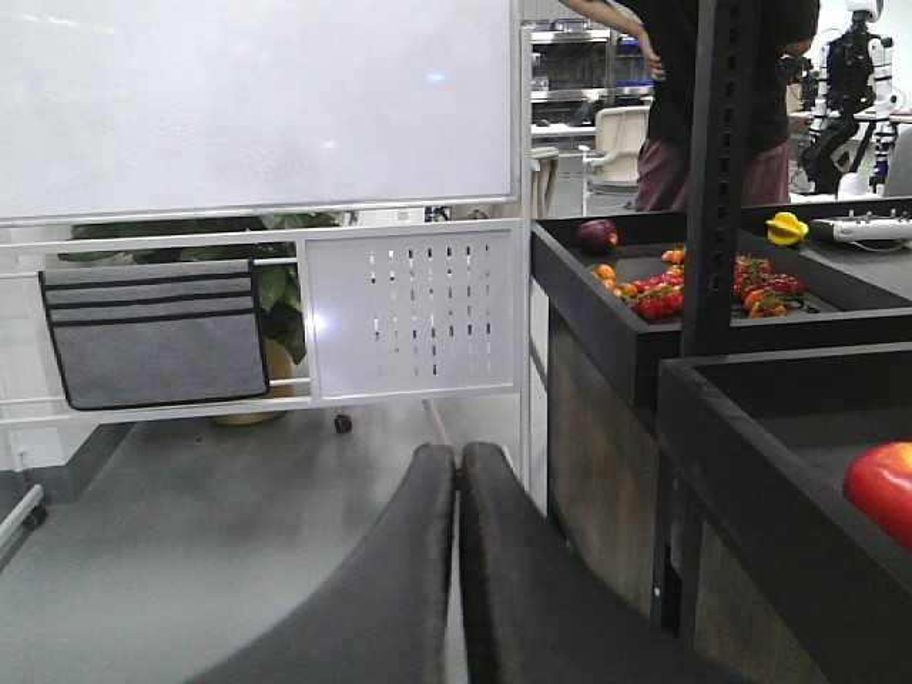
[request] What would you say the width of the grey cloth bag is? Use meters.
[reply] 0.40
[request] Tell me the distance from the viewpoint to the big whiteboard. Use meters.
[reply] 1.29
